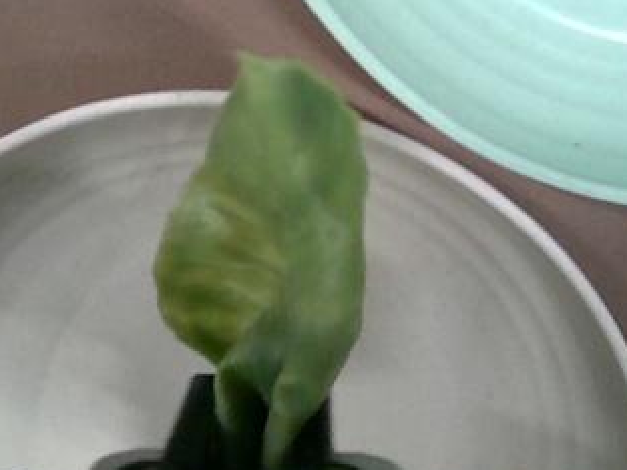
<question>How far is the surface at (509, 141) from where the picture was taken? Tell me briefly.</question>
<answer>Around 5.9 inches.</answer>
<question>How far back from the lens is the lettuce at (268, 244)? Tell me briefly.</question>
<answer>Depth: 5.4 inches.</answer>
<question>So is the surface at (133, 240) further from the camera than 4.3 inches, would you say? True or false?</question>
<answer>true</answer>
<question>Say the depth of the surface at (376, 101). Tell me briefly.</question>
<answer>6.9 inches, roughly.</answer>
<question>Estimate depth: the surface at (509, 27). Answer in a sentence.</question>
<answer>I'd say 6.0 inches.</answer>
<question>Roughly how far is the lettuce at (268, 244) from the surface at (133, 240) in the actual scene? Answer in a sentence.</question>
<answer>My estimate is 2.3 inches.</answer>
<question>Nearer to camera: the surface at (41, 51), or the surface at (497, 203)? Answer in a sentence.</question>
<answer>The surface at (497, 203) sits closer.</answer>
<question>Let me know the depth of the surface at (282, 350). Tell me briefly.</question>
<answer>5.4 inches.</answer>
